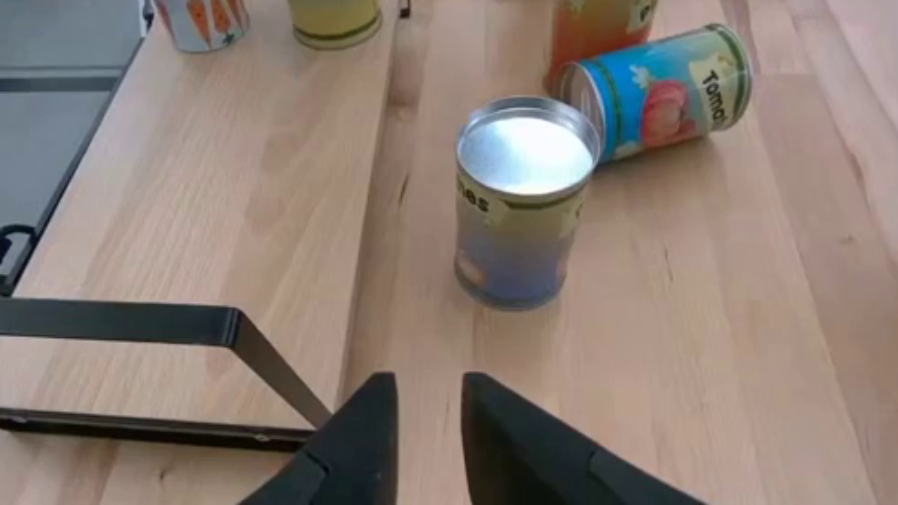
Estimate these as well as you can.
Picture-wise, is the orange can at x=606, y=6 up or down from the blue-labelled can at x=659, y=94?

Up.

Is the silver-topped can at x=529, y=141 too wide to be grasped by fingers that can open only to 3 cm?

Yes.

On the screen, which way vertically is the silver-topped can at x=529, y=141 from the orange can at x=606, y=6? Up or down?

Down.

